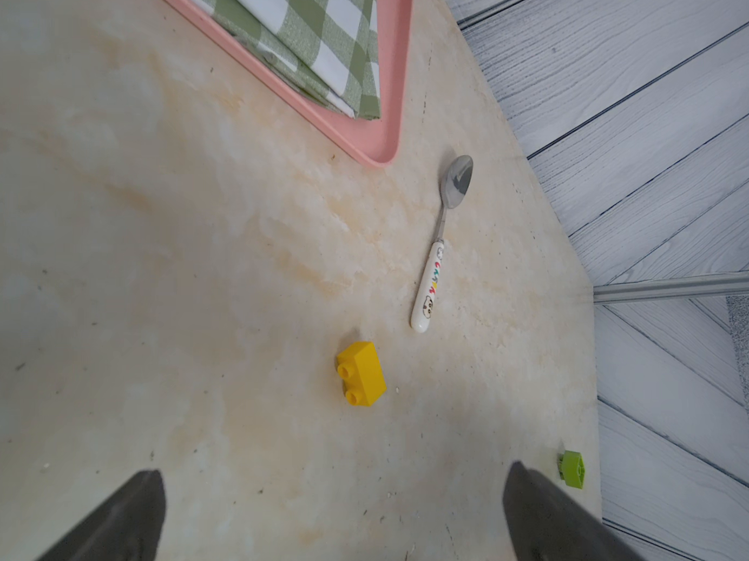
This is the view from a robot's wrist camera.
> In the image, should the yellow brick at (x=362, y=374) move up or down to reach the pink tray at (x=371, y=140)?
up
> Left or right: which lateral move takes the gripper away from the pink tray at (x=371, y=140)?
left
> which way to slide the yellow brick at (x=362, y=374) so it lines up with the gripper, left or right in the photo?
left
